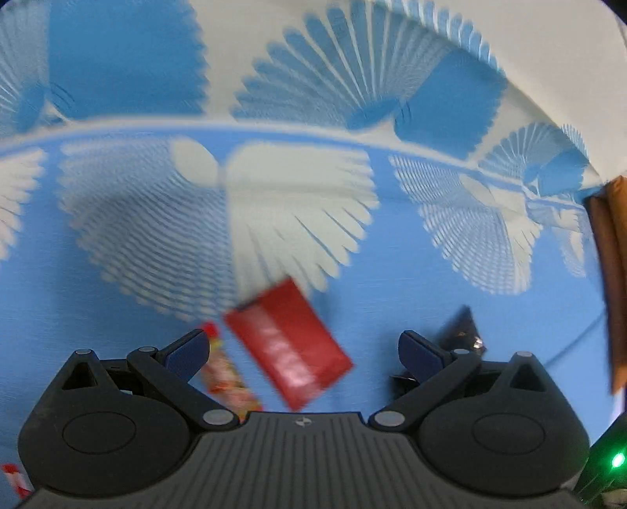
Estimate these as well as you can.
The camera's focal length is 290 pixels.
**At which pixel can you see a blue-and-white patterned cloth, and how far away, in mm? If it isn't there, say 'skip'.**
x=391, y=282, 221 millimetres

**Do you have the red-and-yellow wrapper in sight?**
Yep.

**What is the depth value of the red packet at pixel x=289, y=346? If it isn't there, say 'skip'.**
About 182 millimetres.

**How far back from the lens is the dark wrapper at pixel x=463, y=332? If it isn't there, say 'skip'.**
226 millimetres, roughly.

